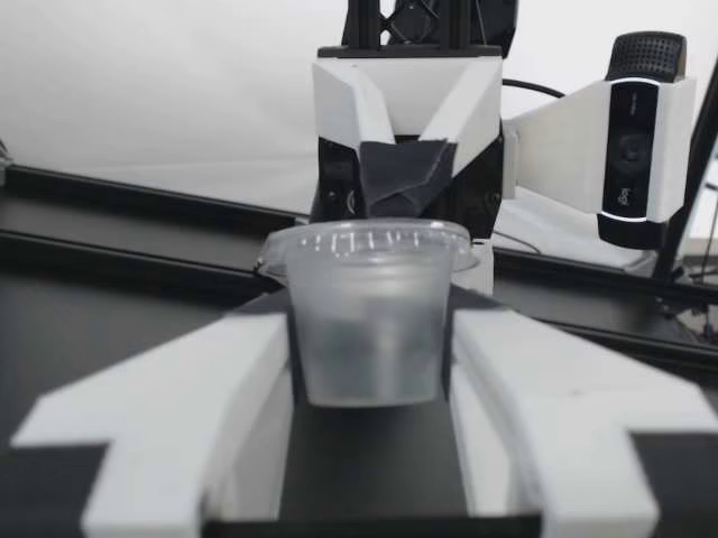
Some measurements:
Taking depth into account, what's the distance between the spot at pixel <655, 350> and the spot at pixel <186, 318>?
37.8 centimetres.
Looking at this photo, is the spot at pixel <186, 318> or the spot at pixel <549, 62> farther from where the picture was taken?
The spot at pixel <549, 62>.
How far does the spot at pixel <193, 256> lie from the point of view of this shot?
63.5 centimetres.
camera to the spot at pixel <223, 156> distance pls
85.9 centimetres.
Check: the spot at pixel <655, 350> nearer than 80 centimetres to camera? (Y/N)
Y.
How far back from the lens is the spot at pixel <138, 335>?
49.5 centimetres.
